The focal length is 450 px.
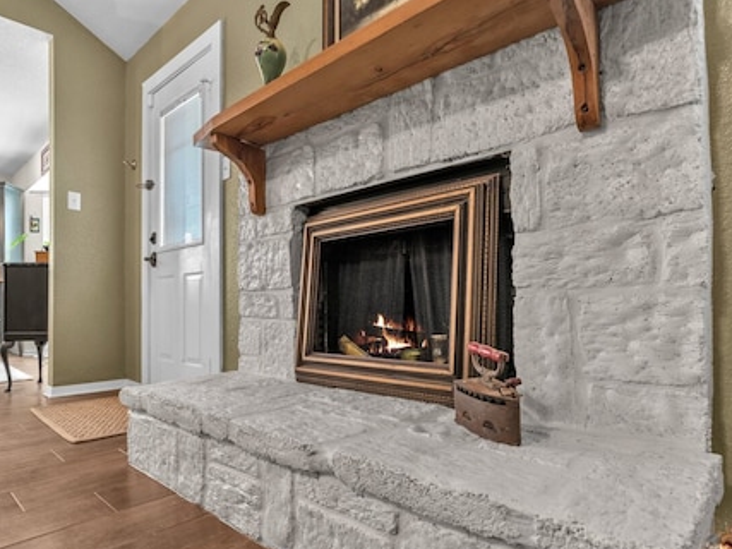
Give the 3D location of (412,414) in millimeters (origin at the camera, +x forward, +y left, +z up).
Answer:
(1188, -121, -378)

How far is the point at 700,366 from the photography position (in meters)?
0.94

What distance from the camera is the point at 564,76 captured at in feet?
3.84

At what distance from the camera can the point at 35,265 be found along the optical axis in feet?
10.0

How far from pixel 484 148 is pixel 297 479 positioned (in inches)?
38.8

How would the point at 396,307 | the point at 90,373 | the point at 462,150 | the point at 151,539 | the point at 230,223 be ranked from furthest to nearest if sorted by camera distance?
the point at 90,373
the point at 230,223
the point at 396,307
the point at 462,150
the point at 151,539

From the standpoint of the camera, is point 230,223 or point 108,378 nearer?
point 230,223

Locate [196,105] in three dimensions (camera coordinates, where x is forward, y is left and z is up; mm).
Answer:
(2719, 1021, 995)

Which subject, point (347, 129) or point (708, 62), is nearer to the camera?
point (708, 62)

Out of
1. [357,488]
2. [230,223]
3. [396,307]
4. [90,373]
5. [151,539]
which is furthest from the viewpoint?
[90,373]

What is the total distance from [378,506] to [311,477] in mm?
191

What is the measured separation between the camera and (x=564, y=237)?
3.67 feet

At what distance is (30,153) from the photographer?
5.26 metres

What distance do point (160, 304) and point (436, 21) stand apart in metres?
2.38

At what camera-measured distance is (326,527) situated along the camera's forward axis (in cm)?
93

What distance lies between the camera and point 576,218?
43.8 inches

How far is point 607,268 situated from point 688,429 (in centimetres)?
37

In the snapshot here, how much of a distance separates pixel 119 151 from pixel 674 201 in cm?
347

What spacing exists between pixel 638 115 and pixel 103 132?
3.37 meters

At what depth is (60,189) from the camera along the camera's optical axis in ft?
9.67

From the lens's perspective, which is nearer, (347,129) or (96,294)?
(347,129)

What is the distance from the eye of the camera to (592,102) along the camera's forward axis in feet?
3.56

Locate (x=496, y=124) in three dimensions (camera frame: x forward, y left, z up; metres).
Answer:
(1.27, -0.34, 0.40)
